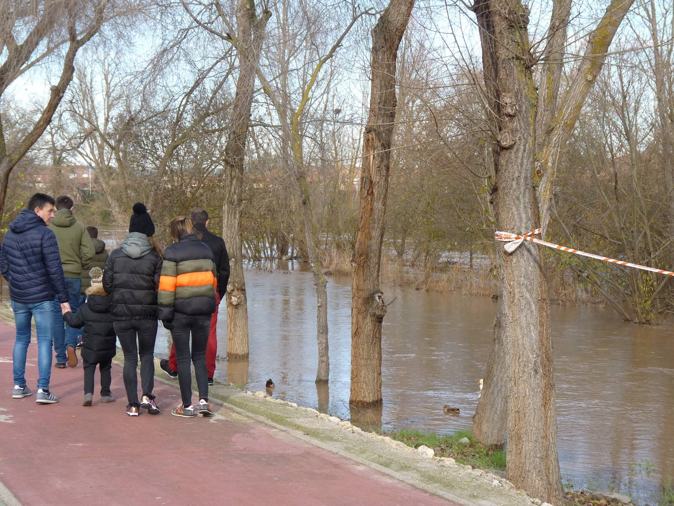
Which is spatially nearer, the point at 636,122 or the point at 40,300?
the point at 40,300

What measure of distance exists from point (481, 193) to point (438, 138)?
3592 millimetres

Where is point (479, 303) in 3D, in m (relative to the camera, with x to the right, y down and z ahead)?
(4.83, 1.71, 24.89)

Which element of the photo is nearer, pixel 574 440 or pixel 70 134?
pixel 574 440

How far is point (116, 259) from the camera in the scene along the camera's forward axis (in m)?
6.61

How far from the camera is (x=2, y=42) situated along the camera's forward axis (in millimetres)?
15227

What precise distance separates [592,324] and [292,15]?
42.0 ft

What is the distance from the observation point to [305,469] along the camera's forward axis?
5.25 metres

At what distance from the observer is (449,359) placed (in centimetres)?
1511

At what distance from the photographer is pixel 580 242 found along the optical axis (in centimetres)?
2195

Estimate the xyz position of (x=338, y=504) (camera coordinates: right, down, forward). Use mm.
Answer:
(11, 1566, 4582)

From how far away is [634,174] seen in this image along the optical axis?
771 inches

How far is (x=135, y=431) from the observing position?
6133mm

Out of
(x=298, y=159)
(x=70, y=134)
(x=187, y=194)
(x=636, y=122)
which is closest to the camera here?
(x=298, y=159)

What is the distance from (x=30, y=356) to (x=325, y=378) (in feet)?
15.9

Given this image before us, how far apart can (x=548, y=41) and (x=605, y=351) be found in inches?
455

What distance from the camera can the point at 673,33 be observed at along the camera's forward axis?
14.2 meters

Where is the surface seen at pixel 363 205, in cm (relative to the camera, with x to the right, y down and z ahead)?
(39, -71, 1095)

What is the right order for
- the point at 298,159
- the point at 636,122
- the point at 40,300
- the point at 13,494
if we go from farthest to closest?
the point at 636,122 → the point at 298,159 → the point at 40,300 → the point at 13,494

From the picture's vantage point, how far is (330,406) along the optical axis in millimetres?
10906

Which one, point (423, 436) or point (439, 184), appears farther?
point (439, 184)

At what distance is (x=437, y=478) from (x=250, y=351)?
1064 centimetres

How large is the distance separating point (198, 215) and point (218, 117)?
250 inches
